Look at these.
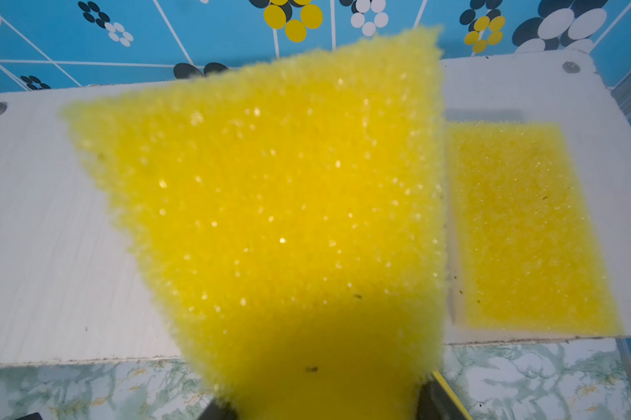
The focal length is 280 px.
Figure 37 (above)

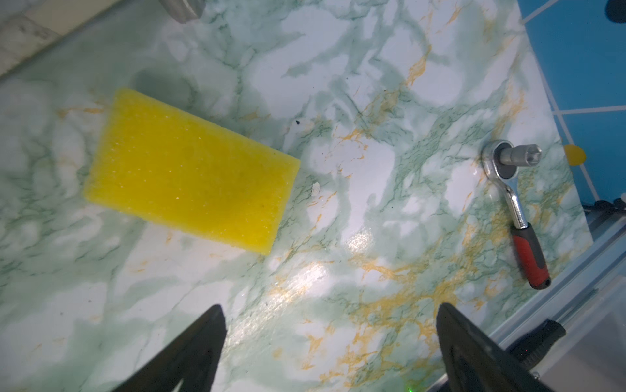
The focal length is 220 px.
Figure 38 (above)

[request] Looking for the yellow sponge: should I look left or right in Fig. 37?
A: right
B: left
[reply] A
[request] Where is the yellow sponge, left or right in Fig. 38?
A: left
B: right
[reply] A
